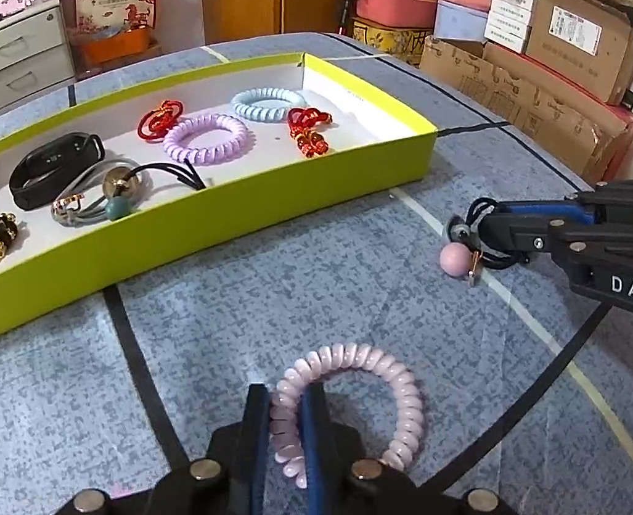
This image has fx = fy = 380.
<question>Relative to the camera, is the surface at (110, 106) nearer than the surface at (163, 391)? Reply YES or NO.</question>
<answer>NO.</answer>
<question>Straight-line distance, the surface at (117, 10) to the surface at (94, 461)? In mm, please.</question>
<answer>Roughly 1659 mm in a straight line.</answer>
<question>Any idea how far the surface at (110, 106) is from the surface at (224, 92)? In mm, please.</question>
<answer>Roughly 85 mm.</answer>
<question>Tell me how far into the scene the surface at (72, 303) sits, measured from the camera. In mm, please.</question>
<answer>It's roughly 138 mm from the lens.</answer>
<question>Compare the depth of the surface at (208, 501) and the surface at (224, 92). Which is farther?</question>
<answer>Probably the surface at (224, 92).</answer>
<question>What is the Euclidean distance between the surface at (72, 303) and the surface at (208, 501)? In mm, please.</question>
<answer>It comes to 115 mm.</answer>
